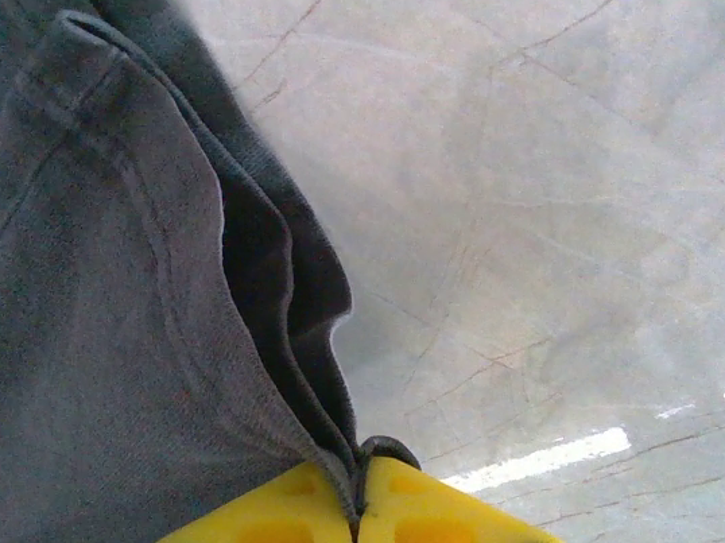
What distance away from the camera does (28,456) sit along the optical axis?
0.505 ft

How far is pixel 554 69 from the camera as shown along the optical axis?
99 millimetres

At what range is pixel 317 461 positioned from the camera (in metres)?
0.087

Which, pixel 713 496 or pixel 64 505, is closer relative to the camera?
pixel 713 496

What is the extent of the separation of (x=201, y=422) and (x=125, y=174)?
64mm

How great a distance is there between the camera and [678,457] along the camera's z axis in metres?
0.114

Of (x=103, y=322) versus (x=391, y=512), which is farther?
(x=103, y=322)

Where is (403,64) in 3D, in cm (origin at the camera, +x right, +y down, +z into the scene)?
(0.8, -4.1, 10.6)

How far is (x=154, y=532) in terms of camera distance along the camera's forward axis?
14.7 cm

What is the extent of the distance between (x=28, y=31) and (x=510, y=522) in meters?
0.145

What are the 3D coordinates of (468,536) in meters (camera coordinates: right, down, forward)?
(0.014, 0.034, 0.067)

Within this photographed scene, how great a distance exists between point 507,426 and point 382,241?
0.170 ft

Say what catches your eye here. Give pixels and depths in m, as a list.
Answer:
- shirt [54,303]: 0.141 m

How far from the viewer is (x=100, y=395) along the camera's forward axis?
0.141 m

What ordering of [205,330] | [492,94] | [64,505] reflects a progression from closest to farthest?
[492,94]
[205,330]
[64,505]

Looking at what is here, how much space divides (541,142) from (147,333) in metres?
0.102

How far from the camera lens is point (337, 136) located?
0.113 meters

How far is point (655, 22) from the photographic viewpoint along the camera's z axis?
0.306ft
